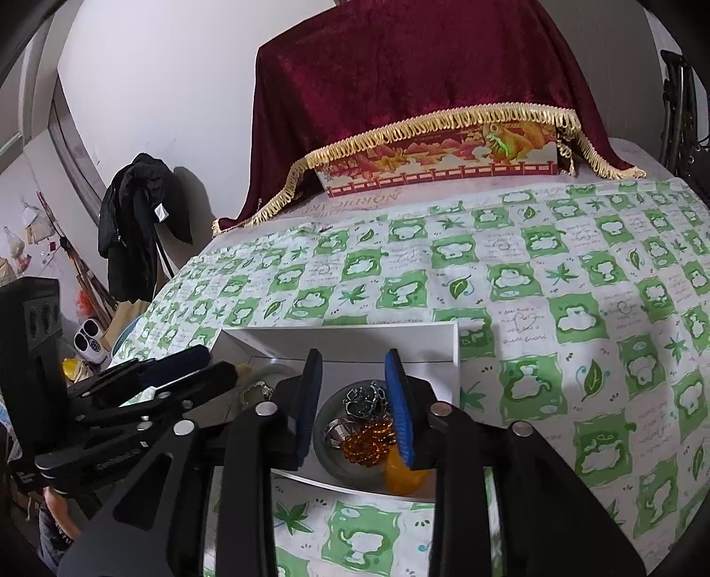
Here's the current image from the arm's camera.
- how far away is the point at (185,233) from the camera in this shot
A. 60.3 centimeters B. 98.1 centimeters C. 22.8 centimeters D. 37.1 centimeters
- B.
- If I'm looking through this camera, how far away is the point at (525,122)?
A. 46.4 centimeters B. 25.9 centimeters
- B.
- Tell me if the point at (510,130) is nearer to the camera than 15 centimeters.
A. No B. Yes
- A.
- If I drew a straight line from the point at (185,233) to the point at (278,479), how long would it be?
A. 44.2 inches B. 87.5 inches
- A.
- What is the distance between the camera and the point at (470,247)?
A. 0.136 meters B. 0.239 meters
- B.
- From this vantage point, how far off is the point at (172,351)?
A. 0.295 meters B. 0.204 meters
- A.
